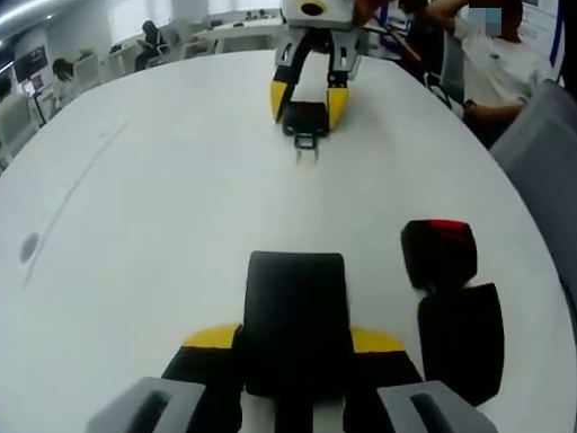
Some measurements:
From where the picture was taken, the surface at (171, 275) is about 14.6 cm away.
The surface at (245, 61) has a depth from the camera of 50.4 cm.
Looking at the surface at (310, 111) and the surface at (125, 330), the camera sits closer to the surface at (125, 330).
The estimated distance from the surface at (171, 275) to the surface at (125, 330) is 5.3 cm.
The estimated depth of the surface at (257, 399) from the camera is 9.9 cm.
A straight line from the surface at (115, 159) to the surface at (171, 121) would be 9.8 cm long.
